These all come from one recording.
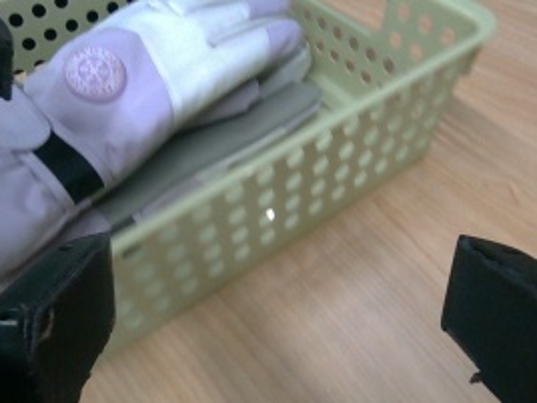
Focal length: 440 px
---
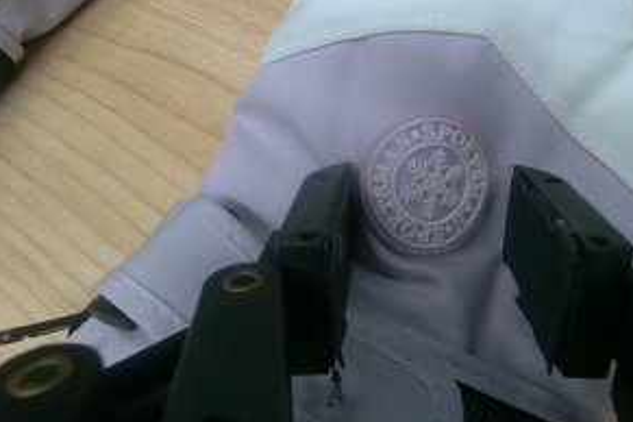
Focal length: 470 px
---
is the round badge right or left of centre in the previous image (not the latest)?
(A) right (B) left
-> B
